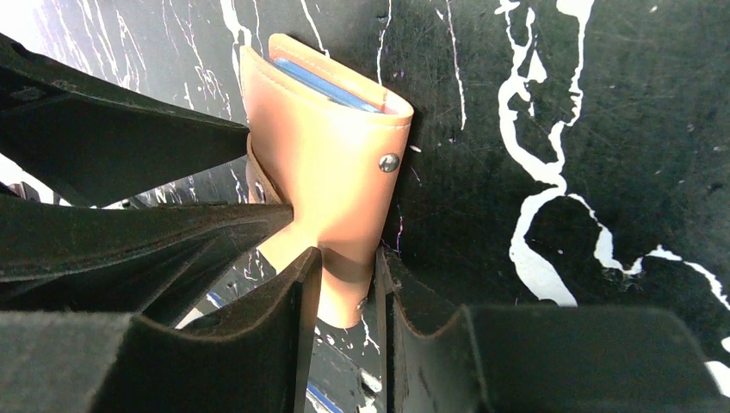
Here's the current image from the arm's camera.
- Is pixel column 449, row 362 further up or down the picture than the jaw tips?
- down
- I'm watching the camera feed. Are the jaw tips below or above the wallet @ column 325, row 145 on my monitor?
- below
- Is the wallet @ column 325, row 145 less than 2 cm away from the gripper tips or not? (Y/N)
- N
